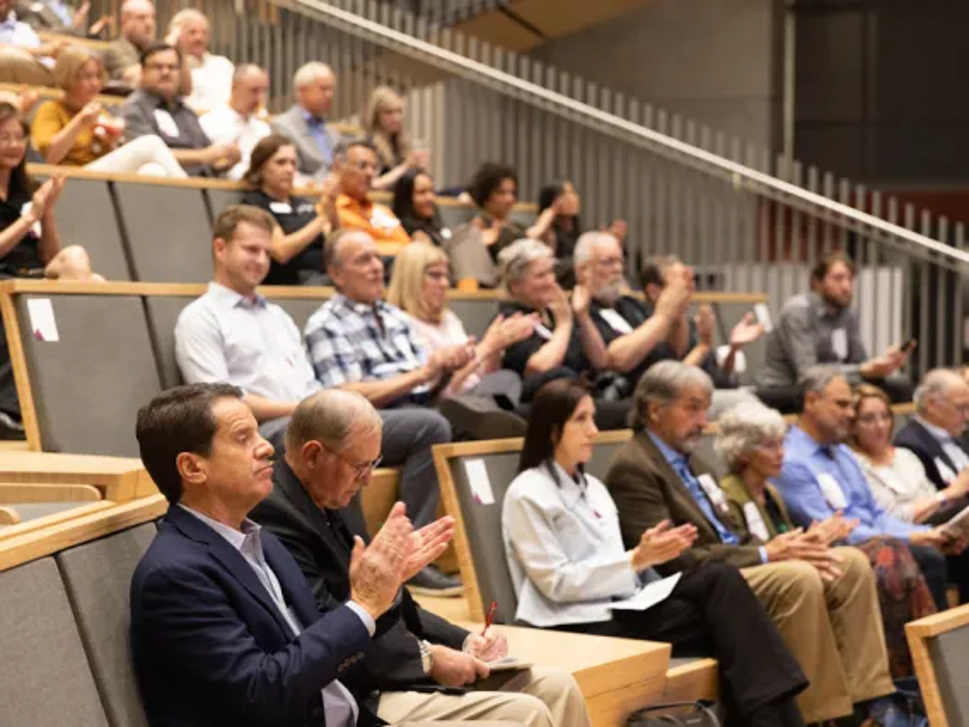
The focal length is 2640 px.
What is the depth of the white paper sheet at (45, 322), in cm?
594.7
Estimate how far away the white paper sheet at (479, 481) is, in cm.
595.3
